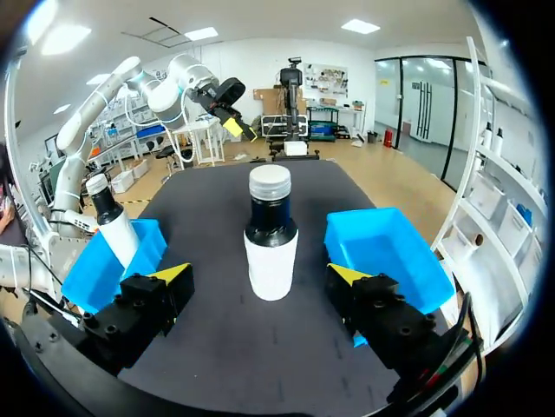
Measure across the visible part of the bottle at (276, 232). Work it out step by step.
Actual size ≈ 5.8 cm
Endpoints: (244, 232), (297, 232)
Size in pixels = 297 − 244 = 53 px
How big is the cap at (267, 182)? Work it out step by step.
Actual size ≈ 3.8 cm
Endpoints: (249, 182), (290, 182)
Size in pixels = 290 − 249 = 41 px
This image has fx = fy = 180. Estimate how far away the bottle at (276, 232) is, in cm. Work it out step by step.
Distance = focal length × actual size / size in pixels = 180 × 5.8 / 53 = 19.7 cm
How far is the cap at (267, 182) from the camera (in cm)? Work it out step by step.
Distance = focal length × actual size / size in pixels = 180 × 3.8 / 41 = 16.7 cm
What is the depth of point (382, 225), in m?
0.337
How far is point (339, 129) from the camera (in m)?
3.935
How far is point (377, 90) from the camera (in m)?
3.650
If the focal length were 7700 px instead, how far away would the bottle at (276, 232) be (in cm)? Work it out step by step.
Distance = focal length × actual size / size in pixels = 7700 × 5.8 / 53 = 842.6 cm
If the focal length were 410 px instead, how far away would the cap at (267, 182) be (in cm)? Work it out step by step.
Distance = focal length × actual size / size in pixels = 410 × 3.8 / 41 = 38.0 cm
